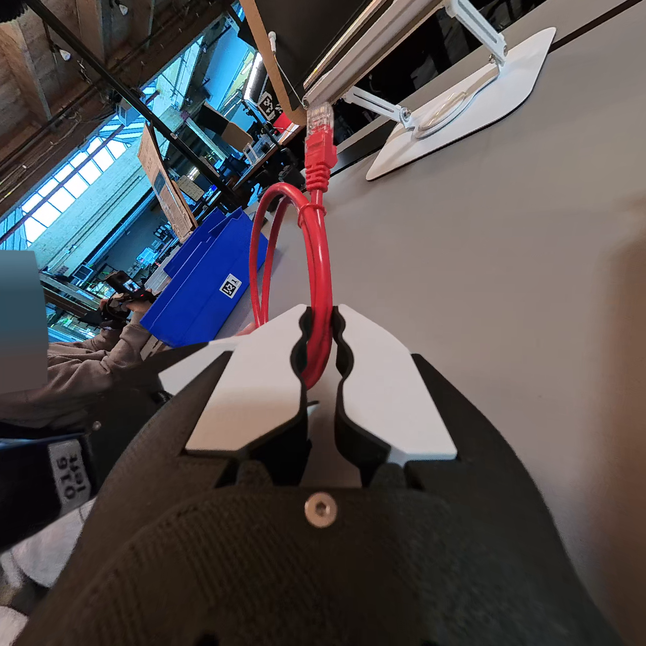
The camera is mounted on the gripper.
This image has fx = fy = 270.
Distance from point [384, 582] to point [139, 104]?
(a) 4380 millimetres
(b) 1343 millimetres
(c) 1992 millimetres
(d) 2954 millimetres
c
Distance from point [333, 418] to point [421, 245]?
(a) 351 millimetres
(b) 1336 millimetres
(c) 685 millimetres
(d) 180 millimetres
d
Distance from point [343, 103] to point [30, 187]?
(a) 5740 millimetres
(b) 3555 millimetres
a
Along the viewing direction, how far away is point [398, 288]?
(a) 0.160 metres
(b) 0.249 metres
b
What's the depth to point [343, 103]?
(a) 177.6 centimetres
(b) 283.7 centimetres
a
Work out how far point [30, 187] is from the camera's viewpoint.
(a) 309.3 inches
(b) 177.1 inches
b
